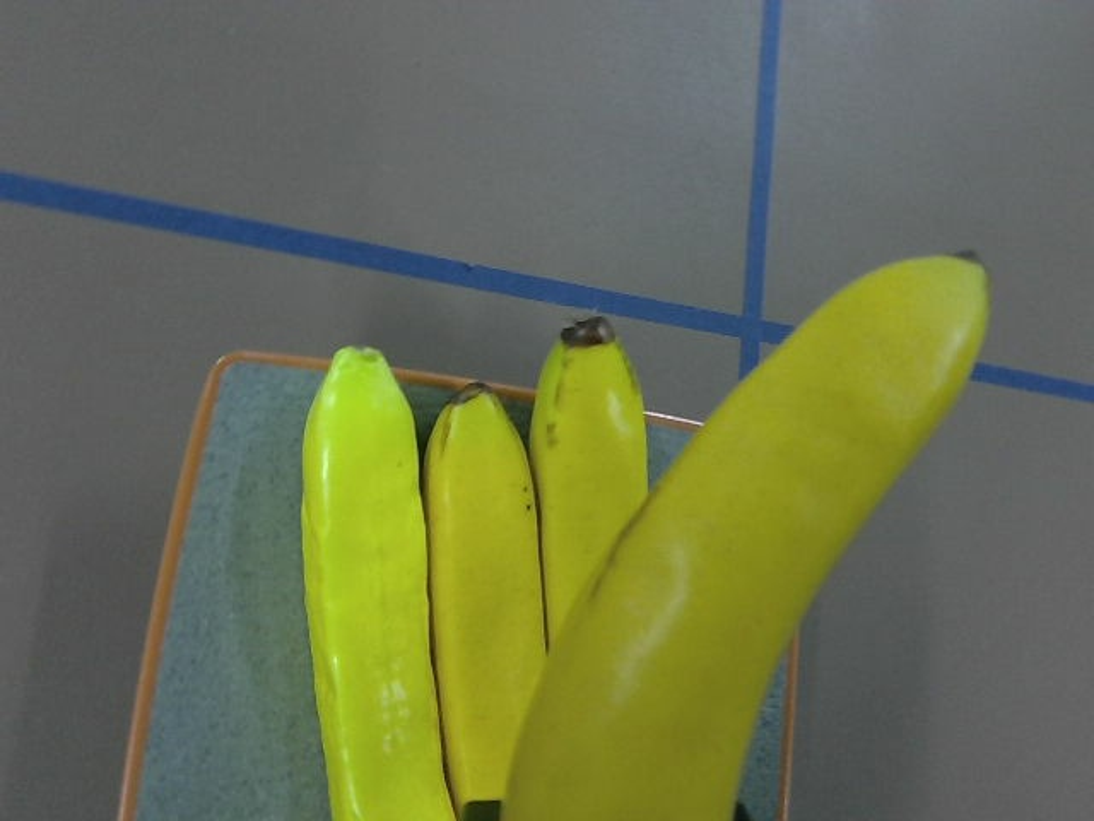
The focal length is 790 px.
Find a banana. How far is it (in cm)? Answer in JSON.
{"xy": [646, 700], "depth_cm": 11.8}
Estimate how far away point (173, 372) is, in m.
0.285
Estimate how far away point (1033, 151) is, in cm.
43.9
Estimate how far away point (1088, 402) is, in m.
0.436
